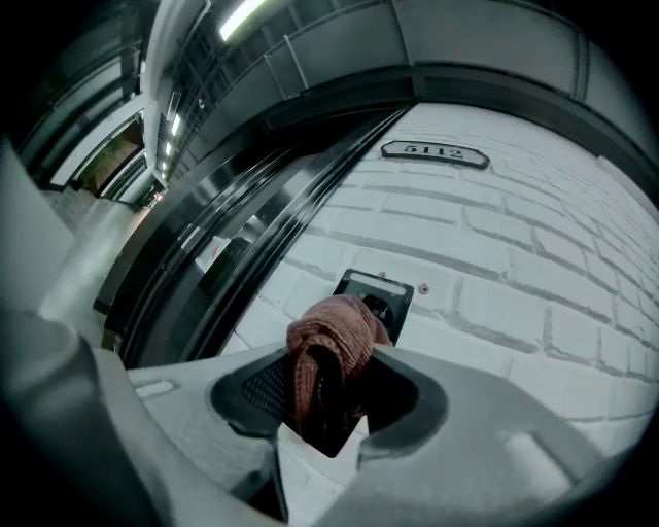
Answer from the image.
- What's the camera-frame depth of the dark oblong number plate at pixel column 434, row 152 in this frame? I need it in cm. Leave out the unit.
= 28.5
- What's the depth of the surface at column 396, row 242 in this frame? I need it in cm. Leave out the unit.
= 19.4
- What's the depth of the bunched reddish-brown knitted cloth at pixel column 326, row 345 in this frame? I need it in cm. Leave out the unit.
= 7.3
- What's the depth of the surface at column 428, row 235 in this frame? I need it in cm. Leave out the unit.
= 18.4
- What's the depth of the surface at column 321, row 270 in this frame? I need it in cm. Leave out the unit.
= 20.5
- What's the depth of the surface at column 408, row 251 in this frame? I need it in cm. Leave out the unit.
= 18.1
